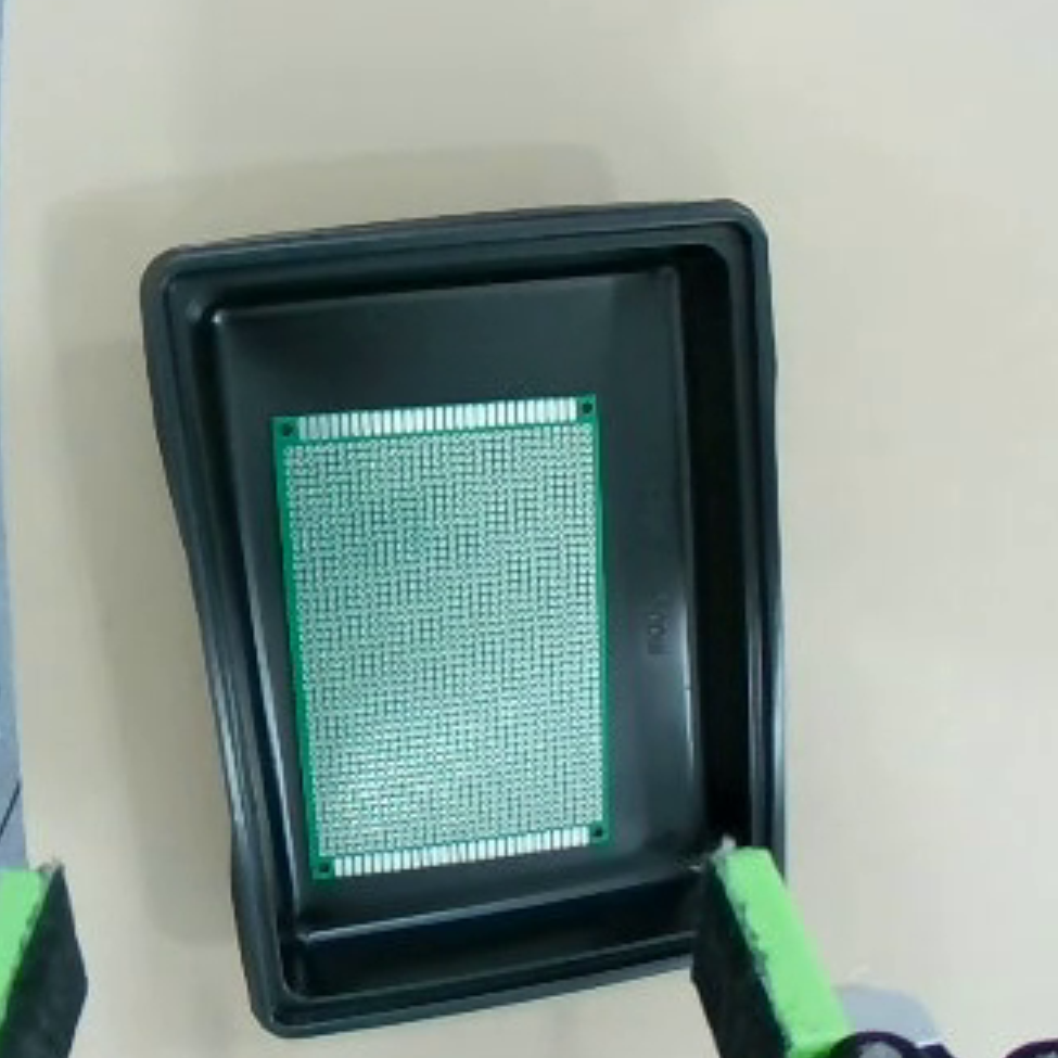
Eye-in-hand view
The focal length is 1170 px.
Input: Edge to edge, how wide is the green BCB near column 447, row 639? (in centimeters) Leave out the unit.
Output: 7.8
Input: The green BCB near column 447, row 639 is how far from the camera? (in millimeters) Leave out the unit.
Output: 288
